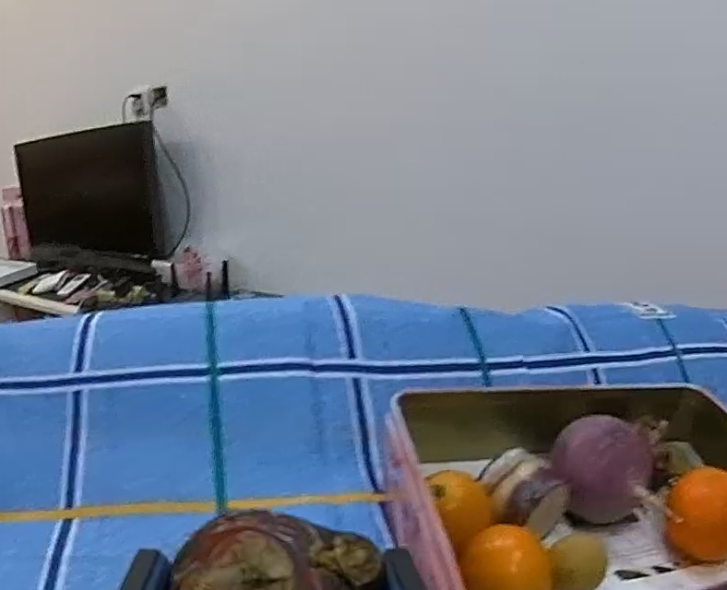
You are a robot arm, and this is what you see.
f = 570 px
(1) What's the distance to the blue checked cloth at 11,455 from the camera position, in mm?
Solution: 252 mm
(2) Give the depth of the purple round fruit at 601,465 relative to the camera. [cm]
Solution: 23.2 cm
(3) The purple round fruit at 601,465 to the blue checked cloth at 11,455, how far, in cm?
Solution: 30.0 cm
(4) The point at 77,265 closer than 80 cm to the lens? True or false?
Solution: false
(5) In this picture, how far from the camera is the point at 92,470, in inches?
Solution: 10.1 in
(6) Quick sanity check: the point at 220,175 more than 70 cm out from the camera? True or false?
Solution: true
